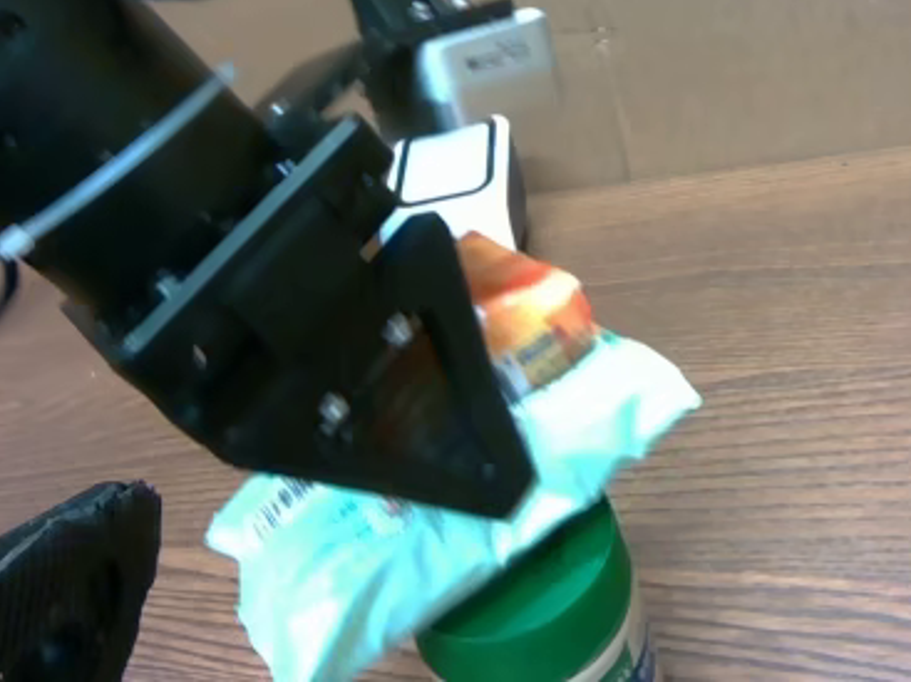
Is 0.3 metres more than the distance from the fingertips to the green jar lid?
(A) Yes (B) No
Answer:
A
